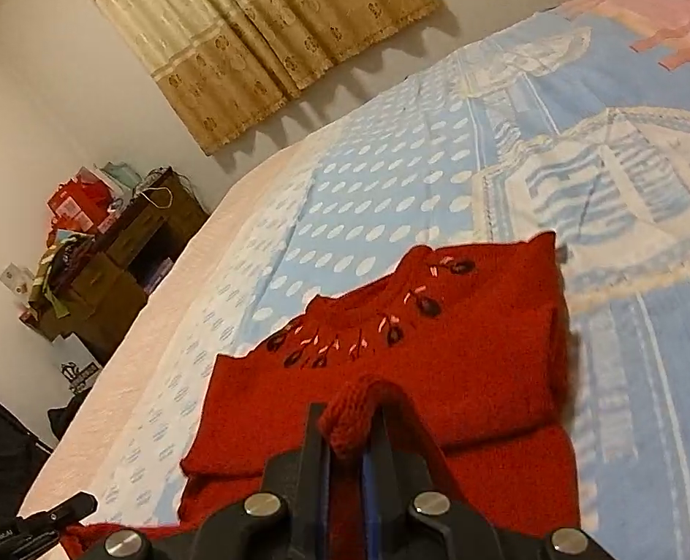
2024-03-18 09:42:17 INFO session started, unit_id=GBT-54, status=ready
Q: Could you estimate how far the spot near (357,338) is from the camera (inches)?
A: Roughly 18.0 in from the viewpoint.
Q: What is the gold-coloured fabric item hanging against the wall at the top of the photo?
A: It is a curtain.
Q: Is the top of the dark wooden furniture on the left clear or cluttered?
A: It is cluttered with bags and other items.
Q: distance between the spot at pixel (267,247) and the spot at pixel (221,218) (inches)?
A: That's roughly 20.1 in.
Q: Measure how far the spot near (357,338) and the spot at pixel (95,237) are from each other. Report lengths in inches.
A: About 82.1 in apart.
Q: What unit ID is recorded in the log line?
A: The unit ID recorded is GBT-54.
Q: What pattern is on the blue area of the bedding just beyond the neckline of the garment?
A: White dots
